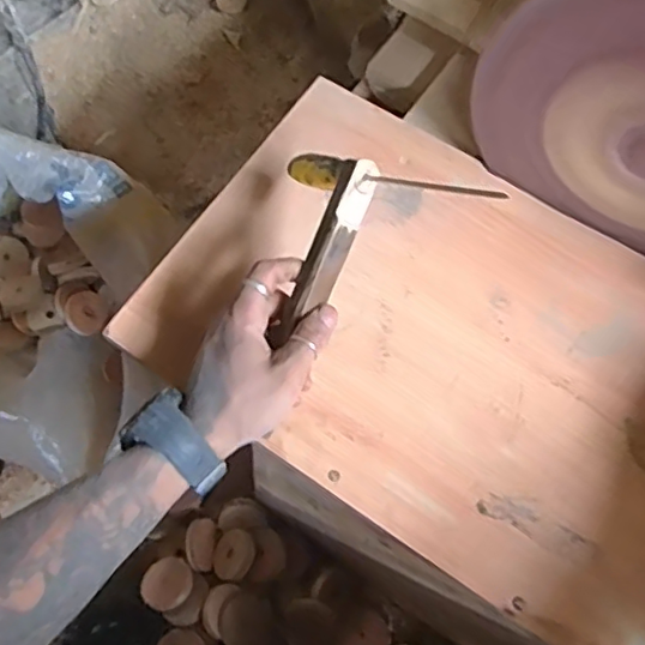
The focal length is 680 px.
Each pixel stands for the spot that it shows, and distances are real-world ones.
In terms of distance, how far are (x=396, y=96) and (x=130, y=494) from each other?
0.464m

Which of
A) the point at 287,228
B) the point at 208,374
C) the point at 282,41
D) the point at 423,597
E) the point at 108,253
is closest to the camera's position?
the point at 208,374

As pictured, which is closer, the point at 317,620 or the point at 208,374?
the point at 208,374

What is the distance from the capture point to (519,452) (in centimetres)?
47.9

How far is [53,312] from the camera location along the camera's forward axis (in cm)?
77.3

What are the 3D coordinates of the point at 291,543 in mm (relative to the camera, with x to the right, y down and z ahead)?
(-32, 223, 691)

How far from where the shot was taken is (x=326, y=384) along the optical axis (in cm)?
48.9

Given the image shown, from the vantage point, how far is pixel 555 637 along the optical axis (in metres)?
0.438

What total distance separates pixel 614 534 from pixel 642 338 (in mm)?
146

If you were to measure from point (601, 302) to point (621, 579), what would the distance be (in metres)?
0.197

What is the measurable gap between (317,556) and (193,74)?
76.2 cm

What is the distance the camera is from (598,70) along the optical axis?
0.450 m

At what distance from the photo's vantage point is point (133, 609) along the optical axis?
2.286 ft

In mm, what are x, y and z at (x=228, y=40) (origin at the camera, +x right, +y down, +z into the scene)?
(-155, -463, 1097)

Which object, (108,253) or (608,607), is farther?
(108,253)

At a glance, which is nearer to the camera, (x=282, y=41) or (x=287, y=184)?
(x=287, y=184)

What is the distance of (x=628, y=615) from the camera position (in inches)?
17.55

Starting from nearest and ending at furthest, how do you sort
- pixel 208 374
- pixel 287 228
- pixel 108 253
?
pixel 208 374
pixel 287 228
pixel 108 253

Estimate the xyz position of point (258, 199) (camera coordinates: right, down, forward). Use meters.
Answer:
(-0.052, -0.100, 0.546)

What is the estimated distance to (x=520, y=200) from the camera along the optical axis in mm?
571

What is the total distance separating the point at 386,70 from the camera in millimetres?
663

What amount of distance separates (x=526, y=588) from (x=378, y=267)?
0.789 feet
